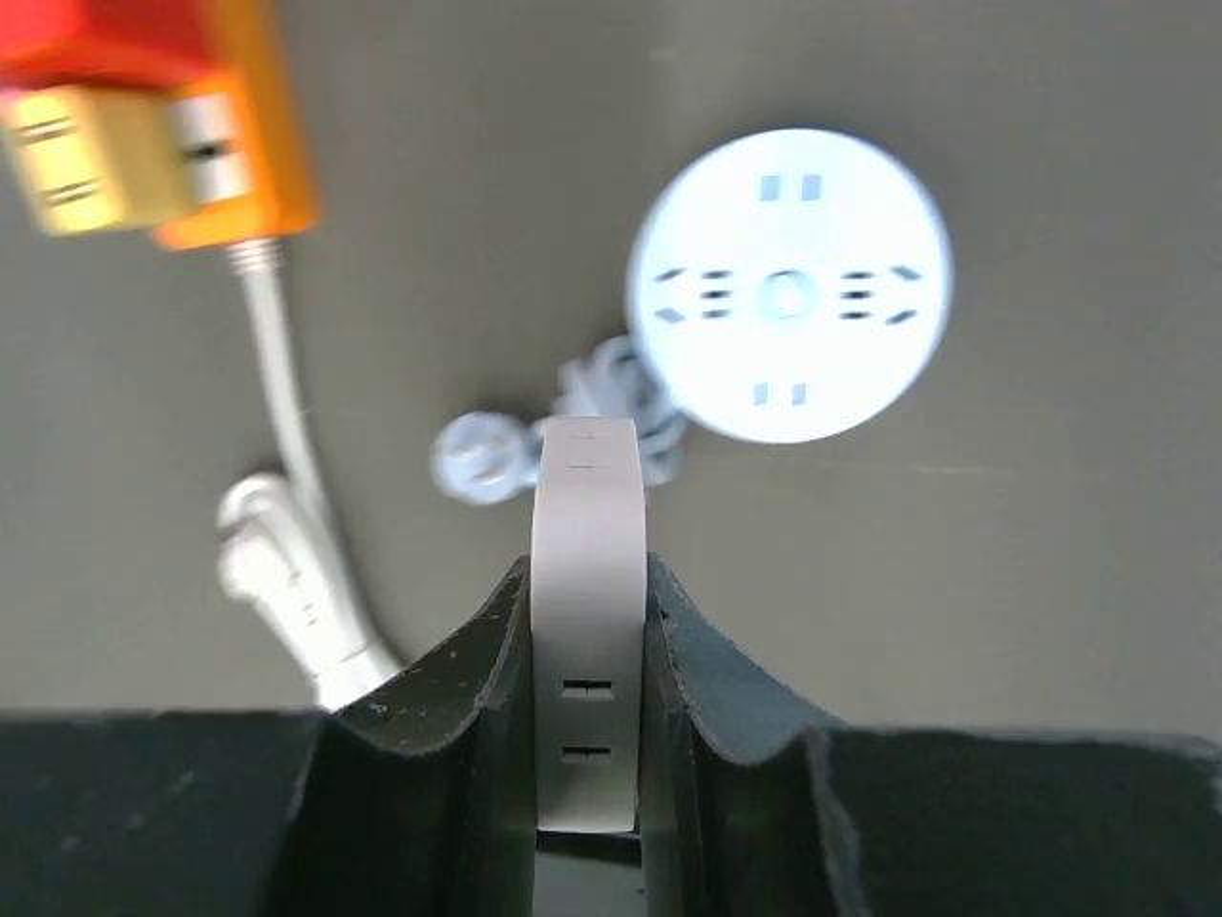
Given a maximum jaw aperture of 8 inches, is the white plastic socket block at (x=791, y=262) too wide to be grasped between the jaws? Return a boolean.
false
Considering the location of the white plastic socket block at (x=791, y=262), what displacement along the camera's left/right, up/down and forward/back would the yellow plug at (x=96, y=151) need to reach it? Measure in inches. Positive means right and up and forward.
8.4, -1.2, 0.6
